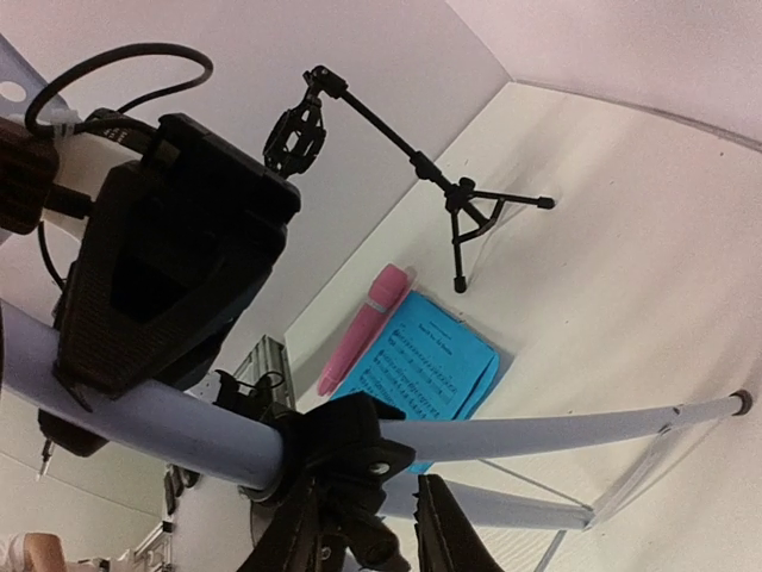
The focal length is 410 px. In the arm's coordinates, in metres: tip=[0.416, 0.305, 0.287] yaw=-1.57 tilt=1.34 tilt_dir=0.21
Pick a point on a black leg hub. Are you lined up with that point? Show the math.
Black leg hub: at (347, 458)
Spot straight below the gripper: (621, 538)
Gap right in the image ≈ -0.002 m
Gap up in the image ≈ 0.010 m
Image right, in the arm's axes = (cos(yaw), sin(yaw)) = (cos(-1.57), sin(-1.57)) = (0.001, -1.000)
Image up, in the arm's axes = (-sin(yaw), cos(yaw)) = (1.000, 0.001)
Move = gap right · image right + gap up · image up = -0.002 · (0.001, -1.000) + 0.010 · (1.000, 0.001) = (0.010, 0.002) m
New position = tip + move = (0.416, 0.305) + (0.010, 0.002) = (0.426, 0.307) m
Distance to move = √(0.010² + 0.002²) = 0.010 m
Lined up (within 0.02 m)? 0.010 < 0.02, so yes
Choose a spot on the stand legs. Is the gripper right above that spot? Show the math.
Stand legs: at (572, 430)
Spot straight below the gripper: (621, 538)
Gap right in the image ≈ 0.035 m (measured parallel to the ground, though from here the point appears left of the landing spot)
Gap up in the image ≈ 0.026 m
Image right, in the arm's axes = (cos(yaw), sin(yaw)) = (cos(-1.57), sin(-1.57)) = (0.001, -1.000)
Image up, in the arm's axes = (-sin(yaw), cos(yaw)) = (1.000, 0.001)
Move = gap right · image right + gap up · image up = 0.035 · (0.001, -1.000) + 0.026 · (1.000, 0.001) = (0.026, -0.035) m
New position = tip + move = (0.416, 0.305) + (0.026, -0.035) = (0.442, 0.270) m
Distance to move = √(0.026² + (-0.035)²) = 0.044 m
Lined up (within 0.02 m)? 0.044 ≥ 0.02, so no
